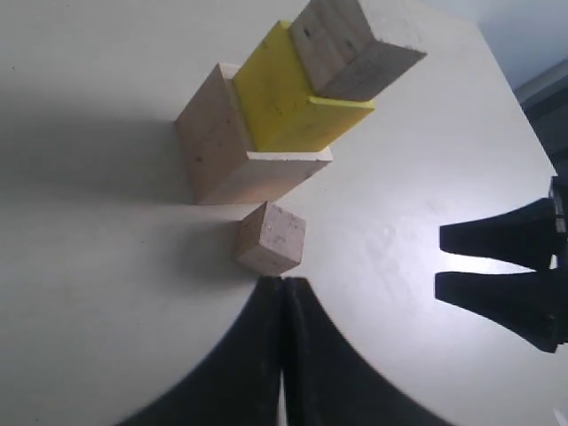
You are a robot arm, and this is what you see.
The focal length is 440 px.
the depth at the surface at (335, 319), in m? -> 0.374m
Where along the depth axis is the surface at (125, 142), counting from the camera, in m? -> 0.328m
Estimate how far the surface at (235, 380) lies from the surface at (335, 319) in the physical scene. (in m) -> 0.318m
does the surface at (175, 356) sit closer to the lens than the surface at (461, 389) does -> Yep
